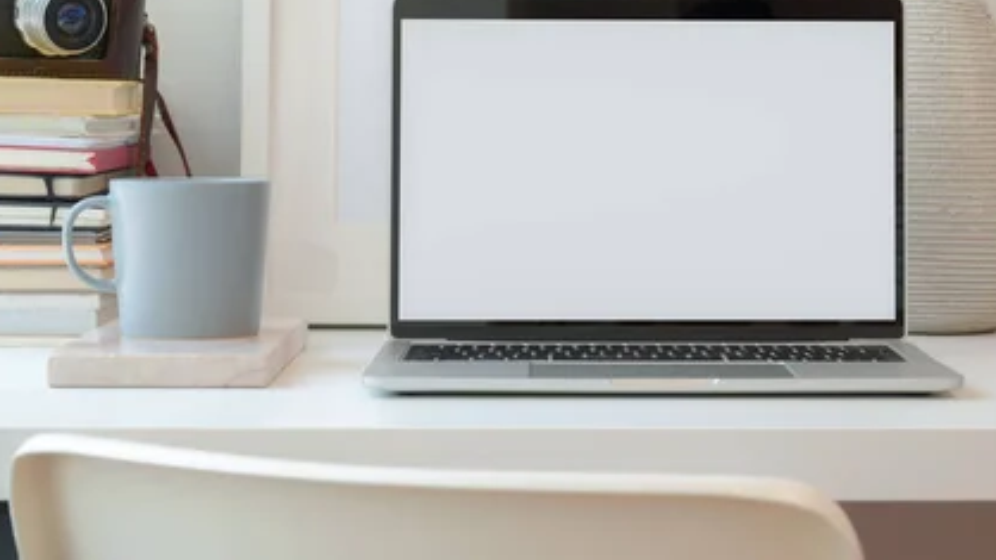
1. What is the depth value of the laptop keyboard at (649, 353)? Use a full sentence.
Looking through the camera, the laptop keyboard at (649, 353) is about 133 cm away.
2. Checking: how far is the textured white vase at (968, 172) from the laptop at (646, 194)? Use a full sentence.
In the real scene, the textured white vase at (968, 172) and the laptop at (646, 194) are separated by 23 cm, point to point.
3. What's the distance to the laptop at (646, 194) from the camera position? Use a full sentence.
From the viewpoint of this photo, the laptop at (646, 194) is 138 cm away.
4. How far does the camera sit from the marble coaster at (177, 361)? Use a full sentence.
The marble coaster at (177, 361) lies at roughly 126 cm from the camera.
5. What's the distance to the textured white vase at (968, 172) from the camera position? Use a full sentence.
In camera coordinates, the textured white vase at (968, 172) has a depth of 148 cm.
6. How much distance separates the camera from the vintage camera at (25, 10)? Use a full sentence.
In camera coordinates, the vintage camera at (25, 10) has a depth of 142 cm.
